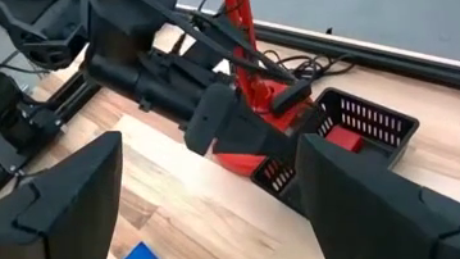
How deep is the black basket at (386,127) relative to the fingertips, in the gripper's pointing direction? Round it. About 13 inches.
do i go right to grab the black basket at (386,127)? Yes.
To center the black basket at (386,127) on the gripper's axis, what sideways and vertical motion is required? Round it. Right: 9 inches, down: 6 inches.
